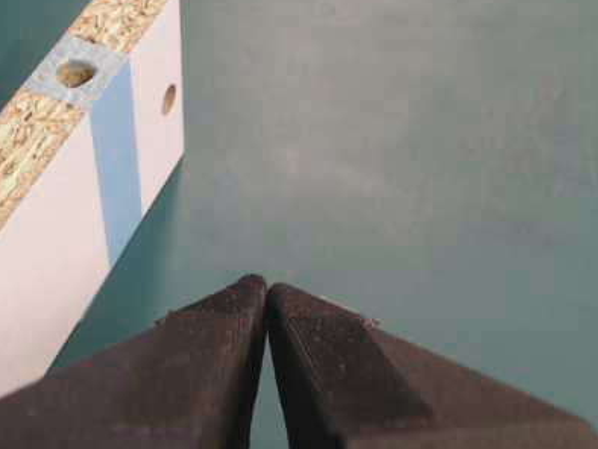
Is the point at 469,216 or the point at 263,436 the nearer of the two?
the point at 263,436

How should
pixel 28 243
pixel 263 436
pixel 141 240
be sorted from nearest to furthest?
pixel 28 243 → pixel 263 436 → pixel 141 240

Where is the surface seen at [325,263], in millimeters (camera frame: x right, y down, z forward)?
(7, 10, 241)

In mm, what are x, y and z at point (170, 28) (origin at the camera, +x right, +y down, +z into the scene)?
(-28, -42, 209)

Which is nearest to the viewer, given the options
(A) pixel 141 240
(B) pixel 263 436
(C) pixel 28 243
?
(C) pixel 28 243

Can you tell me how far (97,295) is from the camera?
22.2cm

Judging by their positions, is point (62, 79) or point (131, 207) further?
point (131, 207)

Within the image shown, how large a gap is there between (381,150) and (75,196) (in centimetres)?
10.3

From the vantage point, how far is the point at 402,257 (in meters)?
0.245

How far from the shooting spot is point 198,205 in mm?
247

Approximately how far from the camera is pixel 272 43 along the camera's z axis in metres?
0.286

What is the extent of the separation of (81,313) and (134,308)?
0.013 m

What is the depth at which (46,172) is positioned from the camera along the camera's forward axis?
172 millimetres

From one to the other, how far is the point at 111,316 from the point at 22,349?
0.115 ft

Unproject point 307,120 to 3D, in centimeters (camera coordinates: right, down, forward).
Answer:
(0.2, -2.9, 27.0)

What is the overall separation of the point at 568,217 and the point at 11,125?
0.147 m

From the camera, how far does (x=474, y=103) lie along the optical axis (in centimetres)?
27.9

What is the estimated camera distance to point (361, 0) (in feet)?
1.000

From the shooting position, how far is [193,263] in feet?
0.773

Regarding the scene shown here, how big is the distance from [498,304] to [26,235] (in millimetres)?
119

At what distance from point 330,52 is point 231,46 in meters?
0.029

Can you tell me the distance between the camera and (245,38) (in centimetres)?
28.5
